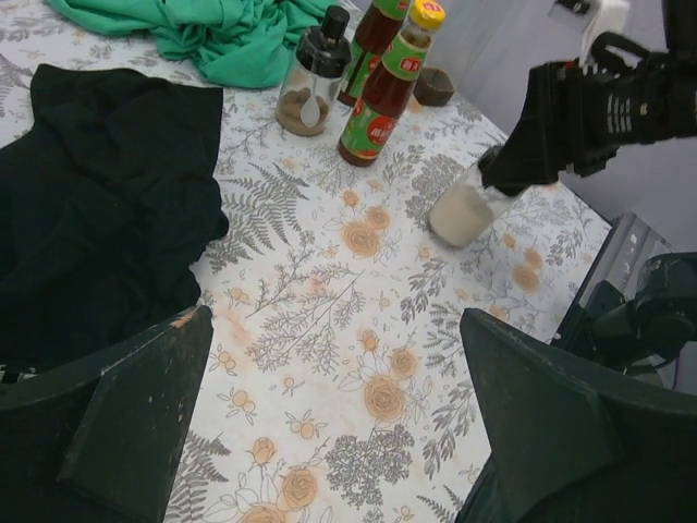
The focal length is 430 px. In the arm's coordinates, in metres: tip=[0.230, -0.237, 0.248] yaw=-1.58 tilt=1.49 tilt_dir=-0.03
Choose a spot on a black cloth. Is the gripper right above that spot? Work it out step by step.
Black cloth: pixel (110, 191)
Where the gripper would land: (237, 448)
Gap right in the image ≈ -0.131 m
Gap up in the image ≈ 0.160 m
Image right, in the arm's axes = (cos(yaw), sin(yaw)) = (cos(-1.58), sin(-1.58)) = (-0.009, -1.000)
Image up, in the arm's axes = (-sin(yaw), cos(yaw)) = (1.000, -0.009)
Move = gap right * image right + gap up * image up = -0.131 * (-0.009, -1.000) + 0.160 * (1.000, -0.009) = (0.161, 0.130) m
Target = tip + move = (0.230, -0.237) + (0.161, 0.130) = (0.391, -0.107) m
Length of the move = sqrt(0.161^2 + 0.130^2) = 0.207 m
Lined up (within 0.02 m)? 0.207 >= 0.02, so no
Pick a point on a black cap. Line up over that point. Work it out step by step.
Black cap: pixel (334, 22)
Where the gripper would land: (237, 448)
Gap right in the image ≈ 0.018 m
Gap up in the image ≈ 0.368 m
Image right, in the arm's axes = (cos(yaw), sin(yaw)) = (cos(-1.58), sin(-1.58)) = (-0.009, -1.000)
Image up, in the arm's axes = (-sin(yaw), cos(yaw)) = (1.000, -0.009)
Move = gap right * image right + gap up * image up = 0.018 * (-0.009, -1.000) + 0.368 * (1.000, -0.009) = (0.368, -0.021) m
Target = tip + move = (0.230, -0.237) + (0.368, -0.021) = (0.598, -0.258) m
Length of the move = sqrt(0.368^2 + (-0.021)^2) = 0.369 m
Lined up before moving (within 0.02 m)? 0.369 >= 0.02, so no
